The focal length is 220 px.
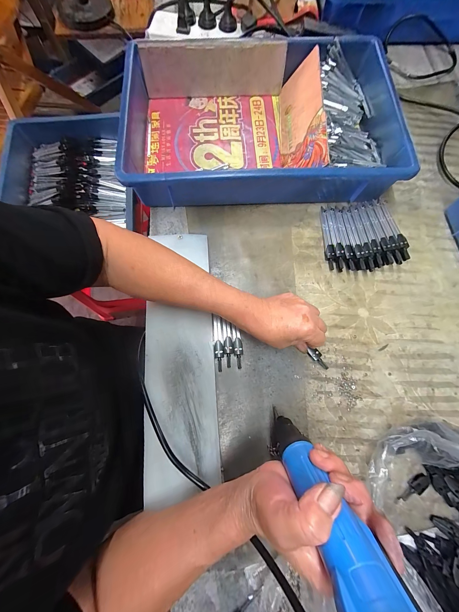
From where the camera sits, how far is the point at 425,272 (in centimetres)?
35.4

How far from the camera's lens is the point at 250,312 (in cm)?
26.9

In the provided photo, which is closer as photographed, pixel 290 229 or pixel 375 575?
pixel 375 575

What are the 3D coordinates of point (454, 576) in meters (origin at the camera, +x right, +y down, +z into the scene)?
(0.240, 0.289, 0.239)

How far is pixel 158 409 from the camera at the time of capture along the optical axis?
289 mm

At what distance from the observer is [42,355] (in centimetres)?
19.7

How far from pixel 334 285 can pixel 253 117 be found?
1.155 ft

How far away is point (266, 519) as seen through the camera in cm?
16.2

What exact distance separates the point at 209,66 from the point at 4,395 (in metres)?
0.552

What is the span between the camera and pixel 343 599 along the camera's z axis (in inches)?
4.80

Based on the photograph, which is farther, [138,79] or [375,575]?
[138,79]

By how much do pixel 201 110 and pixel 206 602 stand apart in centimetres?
71.8

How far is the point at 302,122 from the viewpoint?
36.4 cm

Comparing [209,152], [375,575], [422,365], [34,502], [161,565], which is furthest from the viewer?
[209,152]

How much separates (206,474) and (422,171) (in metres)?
0.594

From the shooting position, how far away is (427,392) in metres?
0.311

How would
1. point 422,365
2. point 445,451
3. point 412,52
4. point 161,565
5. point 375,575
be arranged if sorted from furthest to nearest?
point 412,52, point 422,365, point 445,451, point 161,565, point 375,575

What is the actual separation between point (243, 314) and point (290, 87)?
441 millimetres

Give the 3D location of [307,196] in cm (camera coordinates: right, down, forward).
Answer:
(12.9, -18.0, 36.8)

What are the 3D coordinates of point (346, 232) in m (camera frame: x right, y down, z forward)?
(0.184, -0.115, 0.351)

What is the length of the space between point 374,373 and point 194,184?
37.0 cm

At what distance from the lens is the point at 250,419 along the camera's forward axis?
11.74 inches
